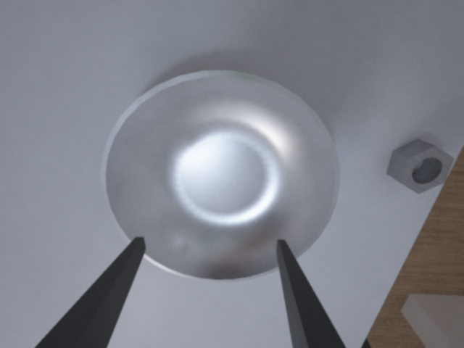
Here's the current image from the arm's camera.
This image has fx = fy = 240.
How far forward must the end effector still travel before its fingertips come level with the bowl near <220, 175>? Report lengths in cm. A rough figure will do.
8 cm
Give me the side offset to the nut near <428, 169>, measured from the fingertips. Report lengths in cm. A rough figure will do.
15 cm right
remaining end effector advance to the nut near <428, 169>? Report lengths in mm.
79 mm
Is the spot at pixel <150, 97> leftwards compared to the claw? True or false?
true
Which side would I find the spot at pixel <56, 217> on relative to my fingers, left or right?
left
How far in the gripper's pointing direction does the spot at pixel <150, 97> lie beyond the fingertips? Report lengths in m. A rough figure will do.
0.05 m
